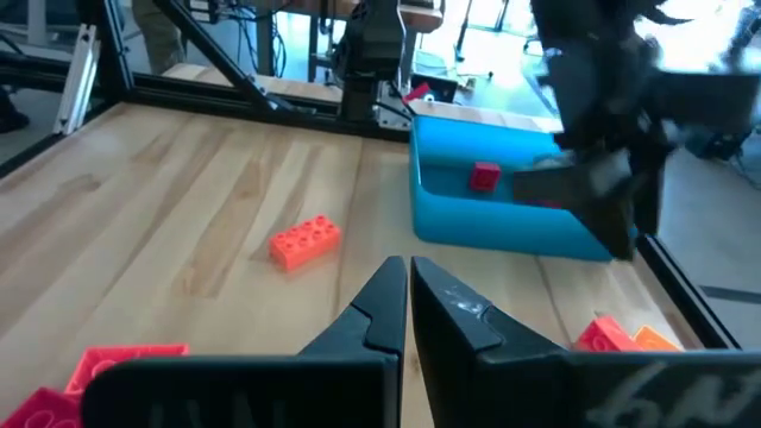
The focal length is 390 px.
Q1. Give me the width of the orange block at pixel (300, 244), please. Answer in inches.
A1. Just about 1.4 inches.

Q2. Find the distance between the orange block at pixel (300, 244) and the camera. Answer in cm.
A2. That's 36.7 centimetres.

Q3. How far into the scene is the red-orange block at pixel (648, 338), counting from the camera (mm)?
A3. Close to 324 millimetres.

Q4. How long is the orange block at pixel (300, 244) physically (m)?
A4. About 0.067 metres.

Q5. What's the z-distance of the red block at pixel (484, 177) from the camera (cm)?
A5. 50.4 centimetres from the camera.

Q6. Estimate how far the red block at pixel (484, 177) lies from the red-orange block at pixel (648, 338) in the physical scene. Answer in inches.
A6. I'd say 9.9 inches.

